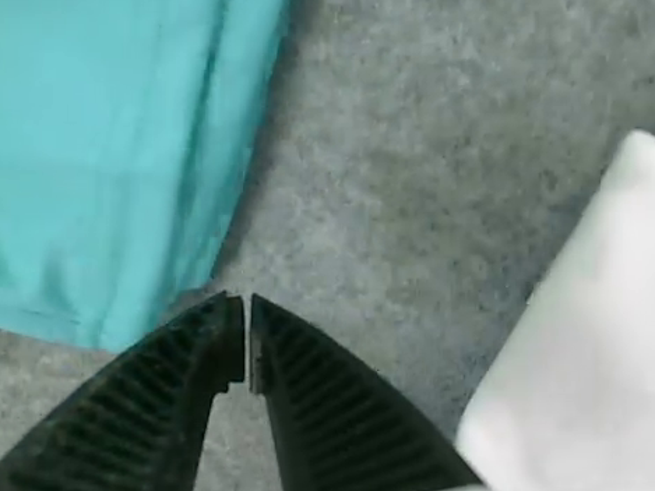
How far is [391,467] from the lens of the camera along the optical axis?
0.089 metres

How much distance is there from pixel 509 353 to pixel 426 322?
3.7cm

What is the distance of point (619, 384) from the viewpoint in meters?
0.134

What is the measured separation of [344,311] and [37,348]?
8.8cm

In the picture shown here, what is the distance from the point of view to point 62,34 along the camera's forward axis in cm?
14.8

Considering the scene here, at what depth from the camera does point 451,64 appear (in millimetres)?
157

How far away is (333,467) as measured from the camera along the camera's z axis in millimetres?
89

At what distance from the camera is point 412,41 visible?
0.508 feet

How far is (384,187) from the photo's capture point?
0.547 feet

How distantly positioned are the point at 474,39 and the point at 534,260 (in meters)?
0.061

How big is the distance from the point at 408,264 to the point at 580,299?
0.168ft

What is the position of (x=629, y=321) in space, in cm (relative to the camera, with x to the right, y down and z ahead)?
(5.9, 1.5, 13.0)

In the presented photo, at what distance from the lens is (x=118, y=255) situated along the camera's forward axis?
6.43 inches

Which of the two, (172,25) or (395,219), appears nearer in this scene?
(172,25)

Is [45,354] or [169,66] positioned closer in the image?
[169,66]

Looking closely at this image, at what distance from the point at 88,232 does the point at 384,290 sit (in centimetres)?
8.1

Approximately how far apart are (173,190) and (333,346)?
0.064m

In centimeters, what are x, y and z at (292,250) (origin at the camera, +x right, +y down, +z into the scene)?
(-0.9, 0.1, 17.1)

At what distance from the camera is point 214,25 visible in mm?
143

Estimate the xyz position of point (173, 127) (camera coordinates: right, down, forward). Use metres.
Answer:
(-0.037, -0.028, 0.150)
